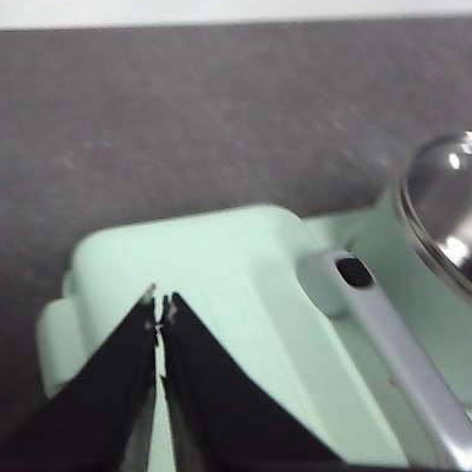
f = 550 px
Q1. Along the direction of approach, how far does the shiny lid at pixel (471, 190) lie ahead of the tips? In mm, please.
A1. It's 246 mm.

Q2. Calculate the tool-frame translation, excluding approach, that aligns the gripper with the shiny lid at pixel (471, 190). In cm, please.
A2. The alignment correction needed for the shiny lid at pixel (471, 190) in the end effector's frame is 20.9 cm right and 6.8 cm down.

